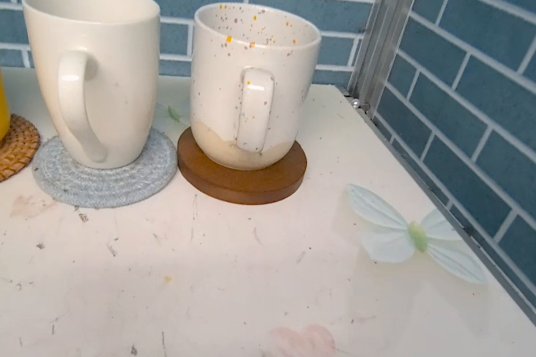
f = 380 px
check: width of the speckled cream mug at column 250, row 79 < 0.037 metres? No.
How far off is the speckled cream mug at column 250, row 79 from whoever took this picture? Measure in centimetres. Maybe 21.9 centimetres.
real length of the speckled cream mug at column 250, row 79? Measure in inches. Maybe 4.9 inches.
